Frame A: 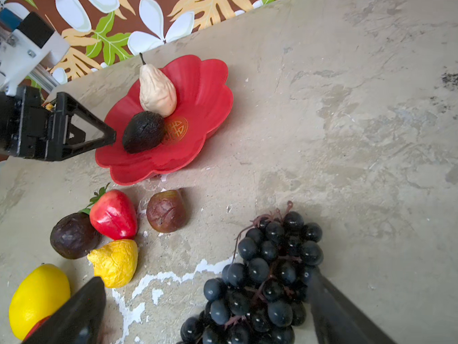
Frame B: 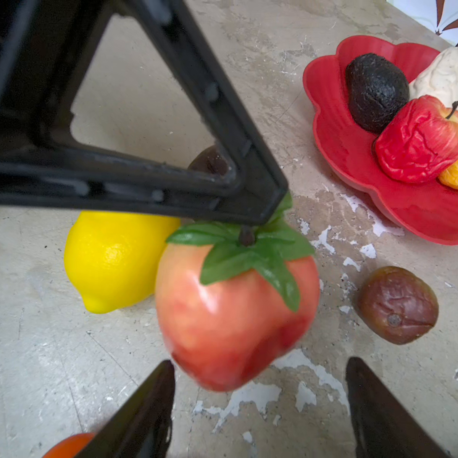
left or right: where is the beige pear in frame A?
Left
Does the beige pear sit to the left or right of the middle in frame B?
Right
